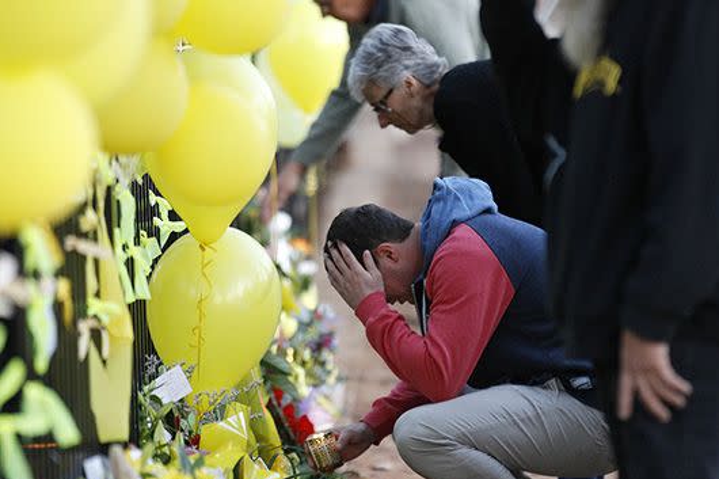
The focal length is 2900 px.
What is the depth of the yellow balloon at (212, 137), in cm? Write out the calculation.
Opposite edges: (212, 54), (212, 206)
True size: about 31.5 cm
Size in the image = 206 - 54 = 152 px
Depth = focal length * true size / size in the image = 2900 * 31.5 / 152 = 601.0 cm
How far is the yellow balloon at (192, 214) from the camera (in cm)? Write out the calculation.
Opposite edges: (142, 157), (244, 207)
True size: about 25.7 cm
Size in the image = sqrt((244 - 142)^2 + (207 - 157)^2) = 114 px
Depth = focal length * true size / size in the image = 2900 * 25.7 / 114 = 653.8 cm
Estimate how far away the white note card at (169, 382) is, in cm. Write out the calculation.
Opposite edges: (152, 394), (186, 374)
True size: about 9.1 cm
Size in the image = sqrt((186 - 152)^2 + (394 - 374)^2) = 39 px
Depth = focal length * true size / size in the image = 2900 * 9.1 / 39 = 676.7 cm
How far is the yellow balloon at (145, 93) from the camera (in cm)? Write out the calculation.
Opposite edges: (181, 58), (105, 150)
True size: about 20.9 cm
Size in the image = sqrt((181 - 105)^2 + (150 - 58)^2) = 119 px
Depth = focal length * true size / size in the image = 2900 * 20.9 / 119 = 509.3 cm
